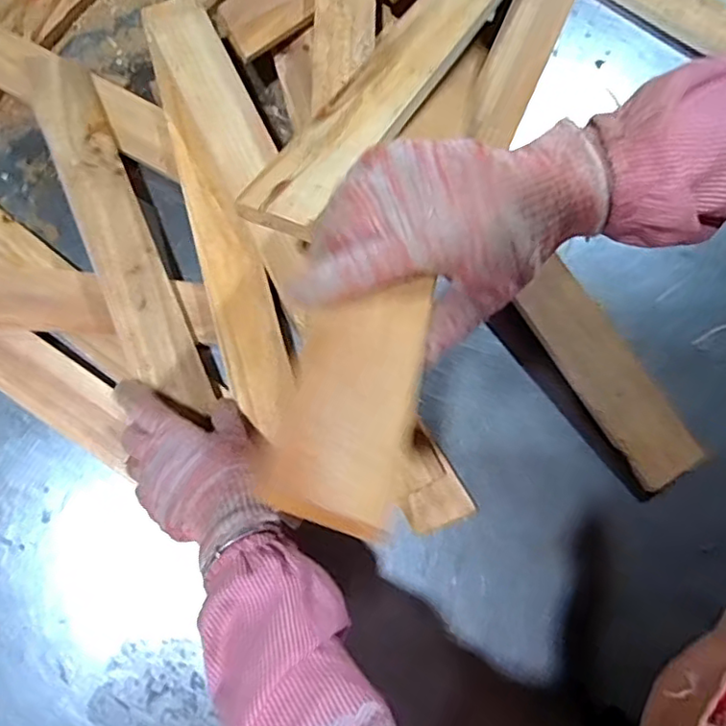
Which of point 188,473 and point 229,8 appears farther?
point 229,8

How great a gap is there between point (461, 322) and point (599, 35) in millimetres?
507

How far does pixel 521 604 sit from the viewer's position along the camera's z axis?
0.56 meters

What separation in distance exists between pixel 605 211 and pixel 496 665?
0.40 meters

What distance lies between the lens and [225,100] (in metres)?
0.55

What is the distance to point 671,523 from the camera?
609mm

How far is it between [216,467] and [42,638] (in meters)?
0.24

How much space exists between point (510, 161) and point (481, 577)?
1.251 feet

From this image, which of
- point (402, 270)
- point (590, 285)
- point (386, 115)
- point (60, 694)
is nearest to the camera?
point (402, 270)

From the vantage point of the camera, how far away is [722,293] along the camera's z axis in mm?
622

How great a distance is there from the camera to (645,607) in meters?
0.59

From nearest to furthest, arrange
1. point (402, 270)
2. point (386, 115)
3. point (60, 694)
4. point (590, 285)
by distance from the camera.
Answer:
point (402, 270), point (386, 115), point (60, 694), point (590, 285)

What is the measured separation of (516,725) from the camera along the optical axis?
1.765ft

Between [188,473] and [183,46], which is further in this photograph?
[183,46]

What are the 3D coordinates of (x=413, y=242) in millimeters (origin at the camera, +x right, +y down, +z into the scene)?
(26, -65, 319)

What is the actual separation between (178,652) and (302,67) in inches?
22.33

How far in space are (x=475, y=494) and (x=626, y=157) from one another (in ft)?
1.15

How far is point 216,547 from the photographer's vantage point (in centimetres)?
42.6

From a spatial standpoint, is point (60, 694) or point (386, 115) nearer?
point (386, 115)

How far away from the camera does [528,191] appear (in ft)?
1.06

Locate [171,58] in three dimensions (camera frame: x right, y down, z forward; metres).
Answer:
(-0.184, -0.293, 0.542)

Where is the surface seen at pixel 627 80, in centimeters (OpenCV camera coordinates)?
(28.1, -30.6, 65.9)

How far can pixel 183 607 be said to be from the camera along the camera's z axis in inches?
21.40
